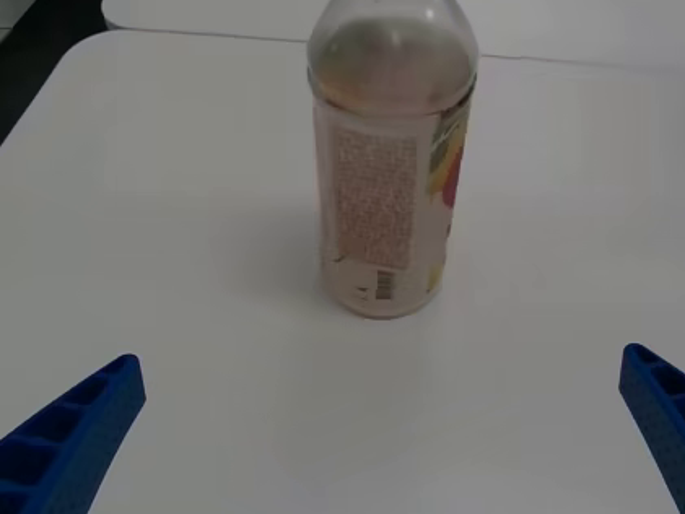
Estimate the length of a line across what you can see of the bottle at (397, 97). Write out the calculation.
Actual span ~ 5.9 cm
Edges: (314, 97), (469, 97)
Apparent span = 469 - 314 = 155 px
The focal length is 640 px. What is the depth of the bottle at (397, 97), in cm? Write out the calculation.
Distance = focal length * actual span / apparent span = 640 * 5.9 / 155 = 24.4 cm
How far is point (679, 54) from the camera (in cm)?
50.0
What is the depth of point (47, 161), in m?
0.406
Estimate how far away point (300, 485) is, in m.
0.284
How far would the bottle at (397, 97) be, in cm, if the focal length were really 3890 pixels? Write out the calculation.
Distance = focal length * actual span / apparent span = 3890 * 5.9 / 155 = 148.1 cm
